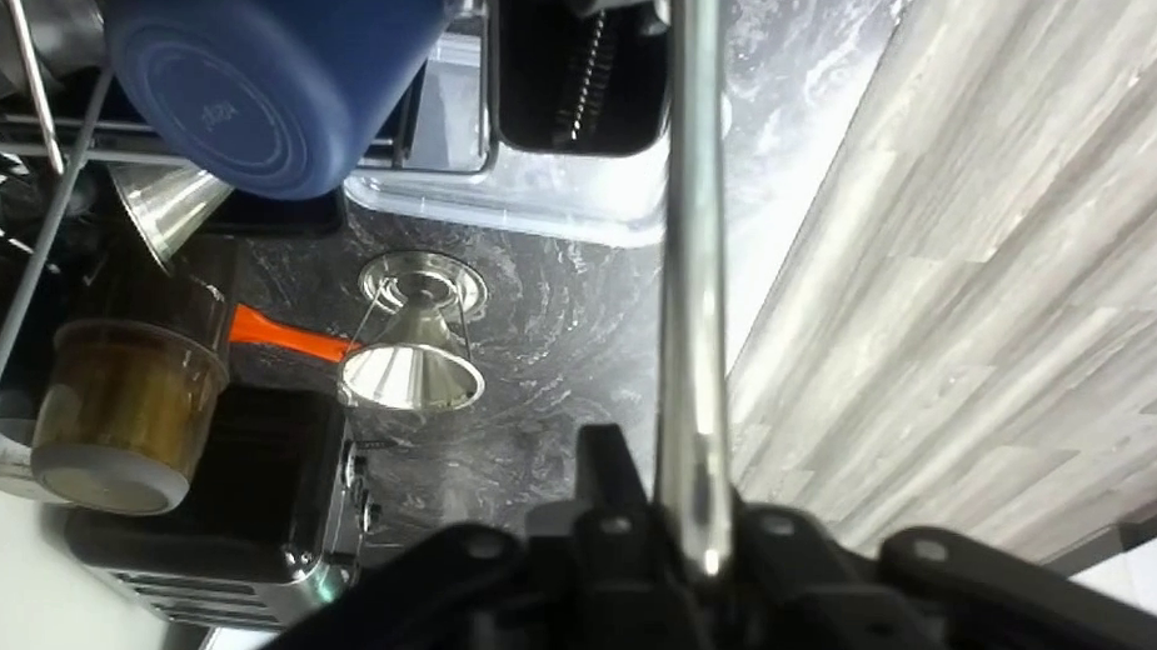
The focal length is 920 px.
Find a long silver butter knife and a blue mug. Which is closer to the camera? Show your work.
Long silver butter knife: at (697, 236), depth ≈ 14.5 cm
Blue mug: at (272, 61), depth ≈ 26.4 cm
Comparison: 14.5 < 26.4
Closer to the camera: long silver butter knife
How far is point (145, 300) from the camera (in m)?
0.60
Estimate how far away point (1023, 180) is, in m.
1.81
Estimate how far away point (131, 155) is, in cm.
35.3
